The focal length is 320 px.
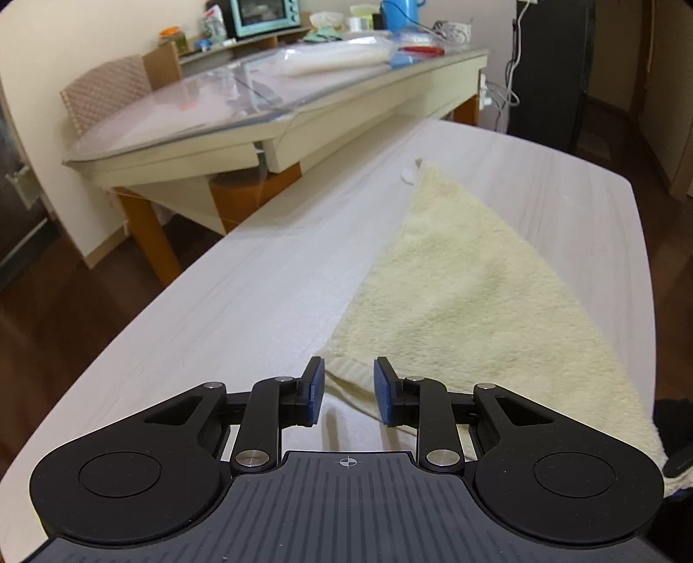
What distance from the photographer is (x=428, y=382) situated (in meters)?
0.104

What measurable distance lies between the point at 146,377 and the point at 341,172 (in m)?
0.294

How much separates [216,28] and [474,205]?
5.632ft

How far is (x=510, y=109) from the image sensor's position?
0.964m

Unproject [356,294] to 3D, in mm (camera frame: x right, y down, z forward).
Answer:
(6, 6, 226)

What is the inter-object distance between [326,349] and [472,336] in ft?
0.298

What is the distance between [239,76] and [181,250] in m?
1.044

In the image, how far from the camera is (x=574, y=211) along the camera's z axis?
27.9cm

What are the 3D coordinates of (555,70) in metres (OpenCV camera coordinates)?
(0.723, -0.747, 0.757)

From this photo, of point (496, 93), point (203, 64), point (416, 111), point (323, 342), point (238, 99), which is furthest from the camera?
point (203, 64)

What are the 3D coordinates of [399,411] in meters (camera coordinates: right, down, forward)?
(0.017, 0.041, 0.100)

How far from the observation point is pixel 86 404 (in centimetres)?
18.2

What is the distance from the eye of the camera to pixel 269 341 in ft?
0.704

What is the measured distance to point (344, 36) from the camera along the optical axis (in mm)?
850

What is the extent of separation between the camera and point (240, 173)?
33.7 cm

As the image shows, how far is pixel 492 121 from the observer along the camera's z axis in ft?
3.509

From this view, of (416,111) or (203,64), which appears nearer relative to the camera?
(416,111)

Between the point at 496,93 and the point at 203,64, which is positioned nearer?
the point at 496,93

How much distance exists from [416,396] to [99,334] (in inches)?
57.69

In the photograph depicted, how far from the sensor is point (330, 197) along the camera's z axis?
1.074ft

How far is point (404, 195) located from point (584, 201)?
0.711ft

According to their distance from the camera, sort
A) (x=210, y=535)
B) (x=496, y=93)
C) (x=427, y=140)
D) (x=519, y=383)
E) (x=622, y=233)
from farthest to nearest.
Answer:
(x=496, y=93)
(x=427, y=140)
(x=622, y=233)
(x=519, y=383)
(x=210, y=535)
